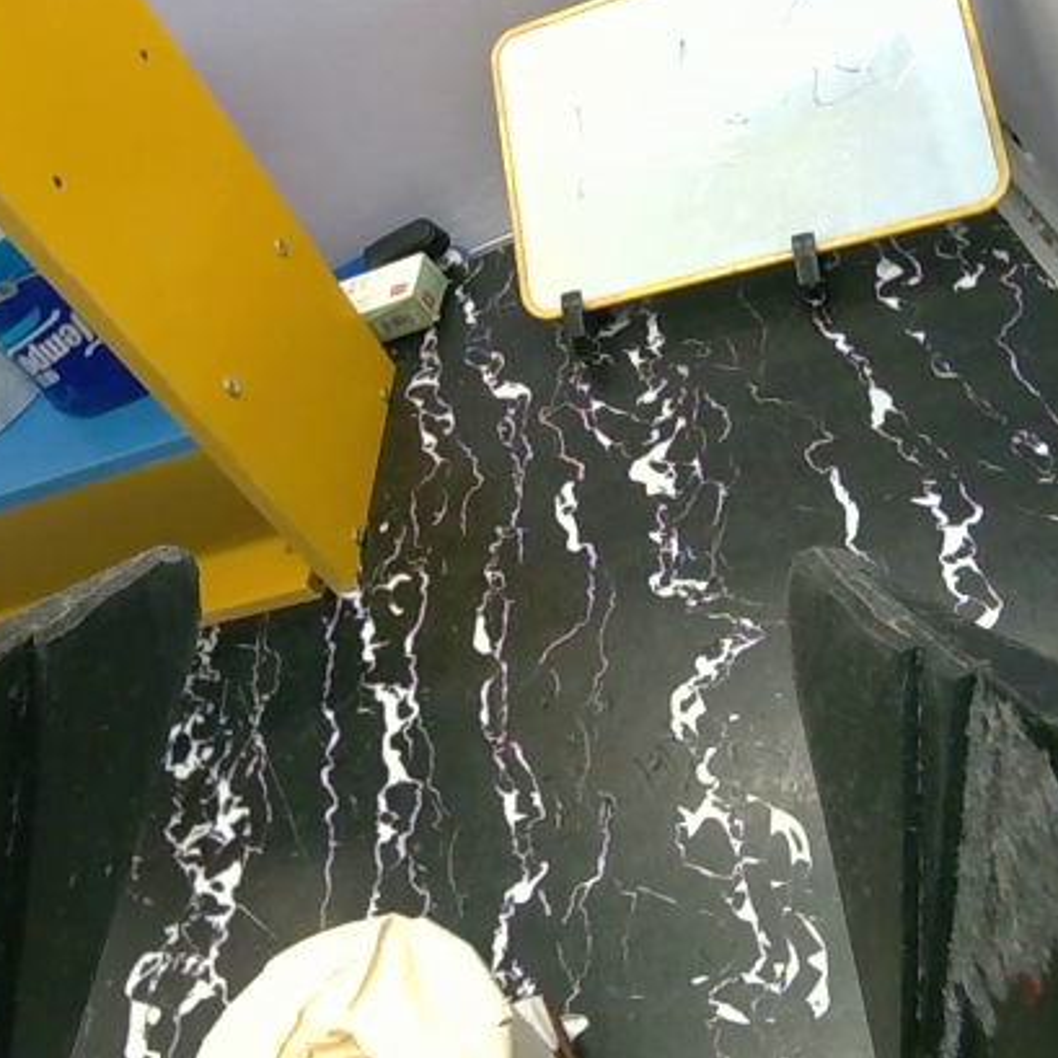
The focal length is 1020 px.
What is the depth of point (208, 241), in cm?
55.2
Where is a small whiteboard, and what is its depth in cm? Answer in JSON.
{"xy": [746, 99], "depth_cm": 63.0}
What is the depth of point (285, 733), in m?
0.55
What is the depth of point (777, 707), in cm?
44.4
